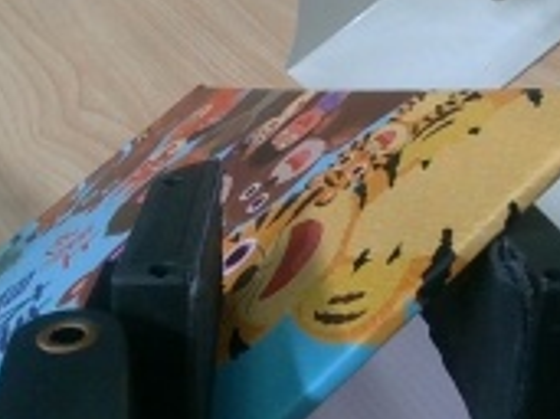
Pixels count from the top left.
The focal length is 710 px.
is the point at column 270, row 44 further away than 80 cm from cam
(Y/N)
N
